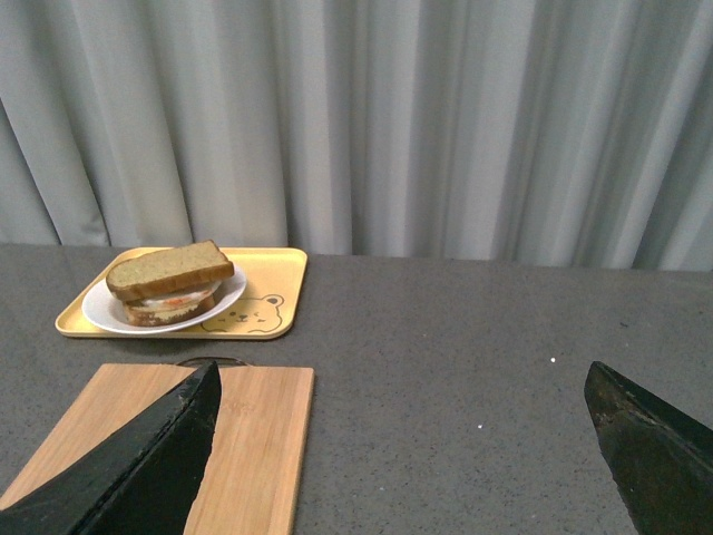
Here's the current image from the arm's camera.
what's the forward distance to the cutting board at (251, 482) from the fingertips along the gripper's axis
15.3 centimetres
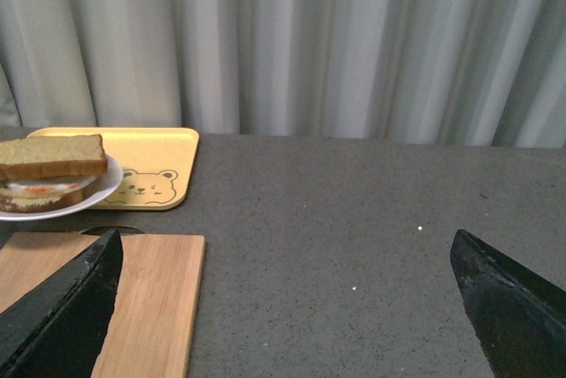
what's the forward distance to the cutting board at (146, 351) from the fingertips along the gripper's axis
13.9 centimetres
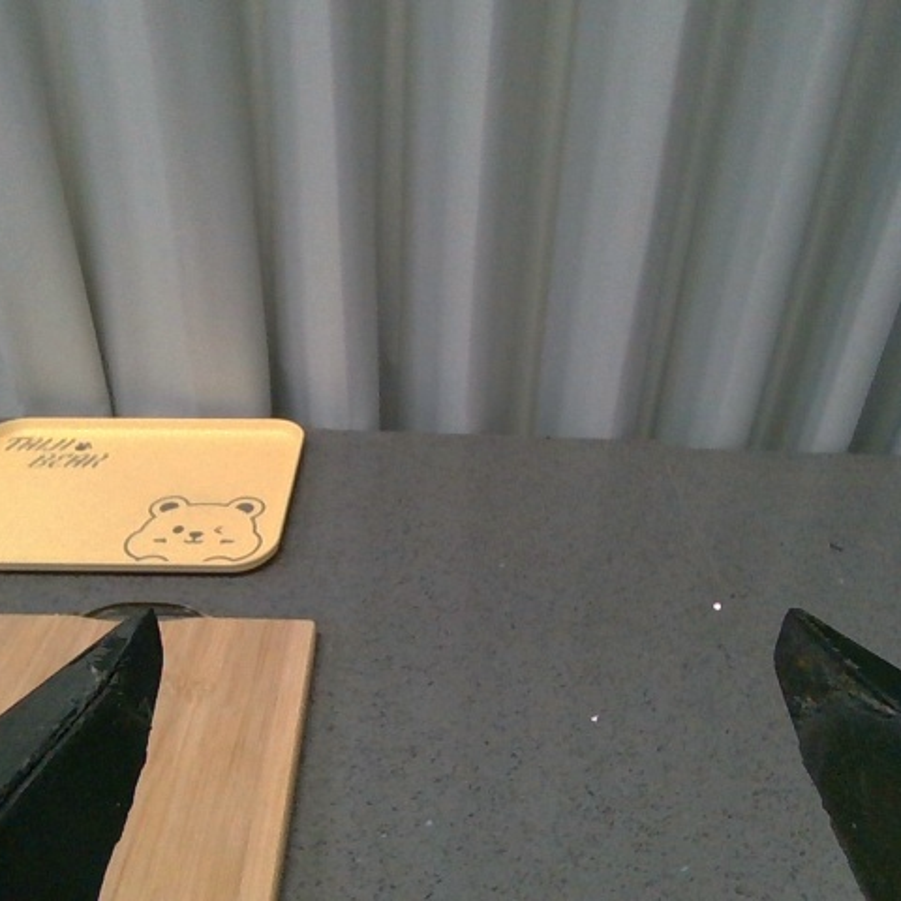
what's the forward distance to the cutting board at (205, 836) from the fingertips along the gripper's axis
14.0 centimetres
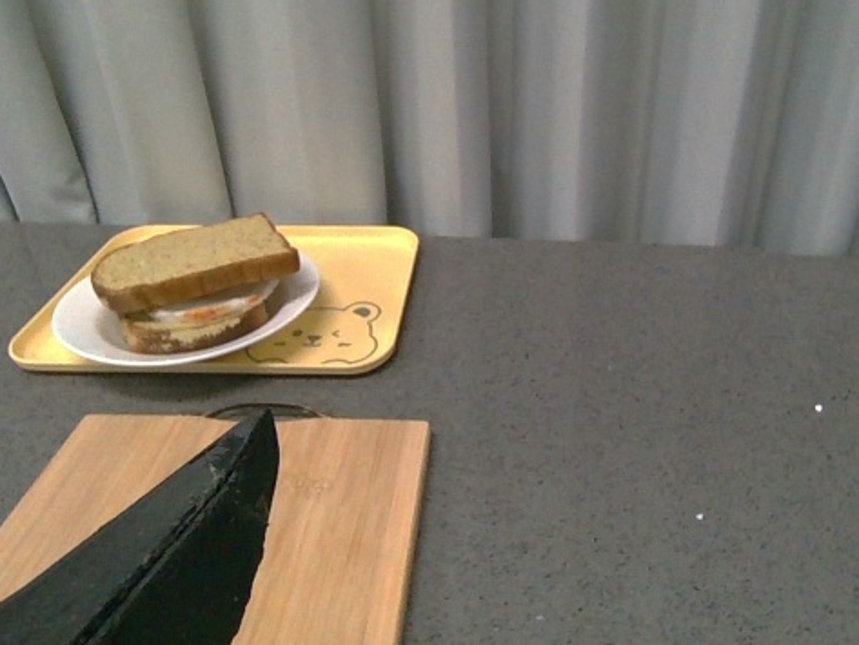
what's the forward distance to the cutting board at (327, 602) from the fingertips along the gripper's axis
15.6 centimetres
